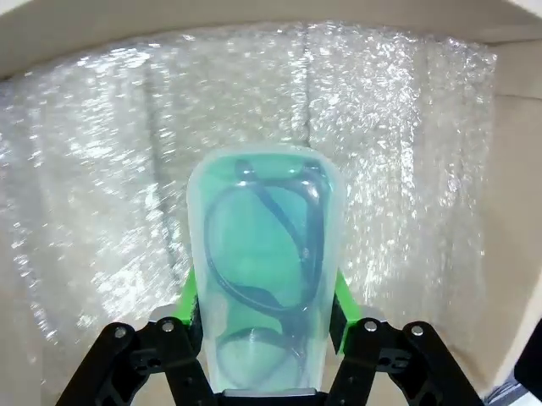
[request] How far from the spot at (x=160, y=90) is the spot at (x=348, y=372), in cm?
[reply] Roughly 16.5 centimetres in a straight line.
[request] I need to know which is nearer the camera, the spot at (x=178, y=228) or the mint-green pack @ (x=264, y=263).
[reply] The mint-green pack @ (x=264, y=263) is nearer the lens.
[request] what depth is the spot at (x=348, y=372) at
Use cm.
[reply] Maybe 7.8 centimetres.
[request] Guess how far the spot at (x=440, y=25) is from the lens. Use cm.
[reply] 13.7 centimetres, roughly.
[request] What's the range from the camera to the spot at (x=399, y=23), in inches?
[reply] It's 5.6 inches away.
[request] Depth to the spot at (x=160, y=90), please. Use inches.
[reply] About 6.3 inches from the camera.
